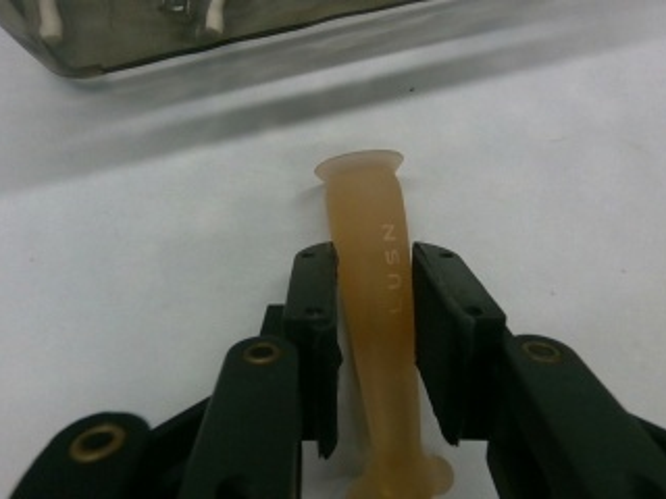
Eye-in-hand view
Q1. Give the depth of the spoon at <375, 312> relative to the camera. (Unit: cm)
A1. 8.8 cm.

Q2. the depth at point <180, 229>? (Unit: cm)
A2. 11.2 cm.

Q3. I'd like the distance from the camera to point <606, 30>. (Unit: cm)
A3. 12.5 cm.

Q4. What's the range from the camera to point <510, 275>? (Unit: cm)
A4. 11.5 cm.

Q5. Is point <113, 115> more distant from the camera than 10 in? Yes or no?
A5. No.

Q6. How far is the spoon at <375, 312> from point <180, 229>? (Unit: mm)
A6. 55 mm.

